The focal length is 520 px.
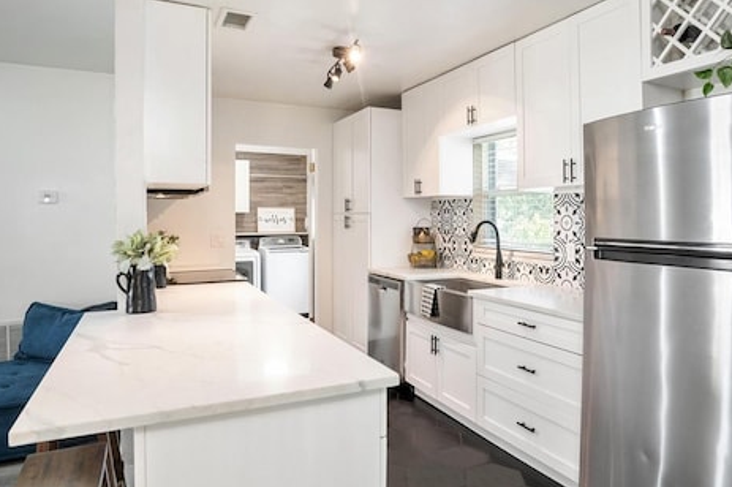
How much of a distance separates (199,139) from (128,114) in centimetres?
33

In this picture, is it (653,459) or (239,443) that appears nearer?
(239,443)

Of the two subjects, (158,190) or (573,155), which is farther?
(158,190)

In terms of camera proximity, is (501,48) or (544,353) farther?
(501,48)

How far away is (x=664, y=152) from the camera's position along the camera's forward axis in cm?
173

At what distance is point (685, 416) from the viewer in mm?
1665

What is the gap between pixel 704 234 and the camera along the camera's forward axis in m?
1.61

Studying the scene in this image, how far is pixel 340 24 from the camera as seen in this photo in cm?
289

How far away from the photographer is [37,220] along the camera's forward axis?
3988 mm

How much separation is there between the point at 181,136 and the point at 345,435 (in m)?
1.89

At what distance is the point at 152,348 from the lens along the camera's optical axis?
6.12 ft

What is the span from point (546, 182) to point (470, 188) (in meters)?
1.13

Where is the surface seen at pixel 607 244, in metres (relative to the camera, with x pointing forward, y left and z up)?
(1.99, -0.98, 0.00)

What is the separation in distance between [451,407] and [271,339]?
1.81m

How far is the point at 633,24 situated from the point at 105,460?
8.96 feet

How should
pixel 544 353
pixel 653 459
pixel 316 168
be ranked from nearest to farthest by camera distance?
pixel 653 459 → pixel 544 353 → pixel 316 168

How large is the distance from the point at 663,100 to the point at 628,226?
2.92 ft

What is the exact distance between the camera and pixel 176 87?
106 inches

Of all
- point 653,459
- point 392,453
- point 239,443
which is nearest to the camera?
point 239,443

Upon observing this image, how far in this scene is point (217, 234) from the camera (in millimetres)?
4827

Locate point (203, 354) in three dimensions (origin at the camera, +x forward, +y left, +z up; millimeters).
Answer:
(1753, 520, -361)

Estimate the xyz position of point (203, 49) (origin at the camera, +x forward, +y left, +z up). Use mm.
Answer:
(2750, 828, 1000)

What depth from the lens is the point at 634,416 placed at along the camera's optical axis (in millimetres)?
1852
